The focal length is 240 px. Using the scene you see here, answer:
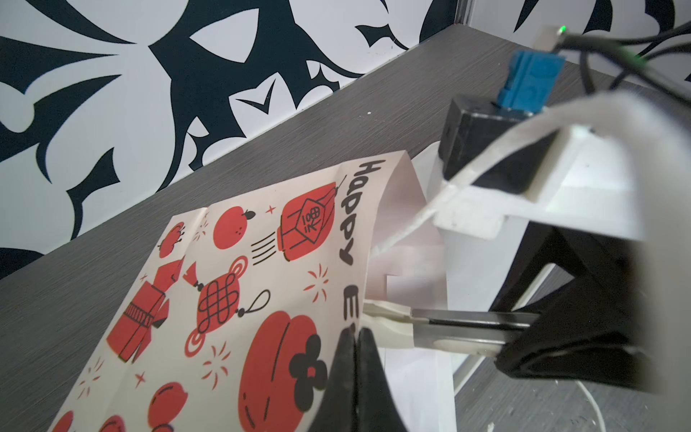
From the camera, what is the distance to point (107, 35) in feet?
1.041

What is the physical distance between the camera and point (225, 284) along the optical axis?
0.174m

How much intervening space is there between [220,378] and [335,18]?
0.562 m

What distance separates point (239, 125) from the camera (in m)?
0.484

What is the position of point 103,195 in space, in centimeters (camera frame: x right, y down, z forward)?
(-43.3, -1.7, 41.5)

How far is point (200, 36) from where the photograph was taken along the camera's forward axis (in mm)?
373

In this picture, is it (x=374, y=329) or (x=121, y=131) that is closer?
(x=374, y=329)

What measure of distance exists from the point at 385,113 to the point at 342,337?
45.1 cm

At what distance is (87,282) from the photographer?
349 millimetres

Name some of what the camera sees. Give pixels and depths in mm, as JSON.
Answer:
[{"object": "side-lying paper bag", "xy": [262, 299], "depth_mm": 142}]

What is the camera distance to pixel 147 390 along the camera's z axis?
159mm

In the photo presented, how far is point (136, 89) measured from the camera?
14.34 inches

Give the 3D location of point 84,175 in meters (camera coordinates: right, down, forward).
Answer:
(-0.433, -0.046, 0.384)

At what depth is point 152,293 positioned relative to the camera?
0.722 ft

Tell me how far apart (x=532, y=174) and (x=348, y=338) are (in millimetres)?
81

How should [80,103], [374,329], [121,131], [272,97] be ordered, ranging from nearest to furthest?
1. [374,329]
2. [80,103]
3. [121,131]
4. [272,97]

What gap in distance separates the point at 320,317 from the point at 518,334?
112 mm

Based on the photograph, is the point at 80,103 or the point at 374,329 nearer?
the point at 374,329
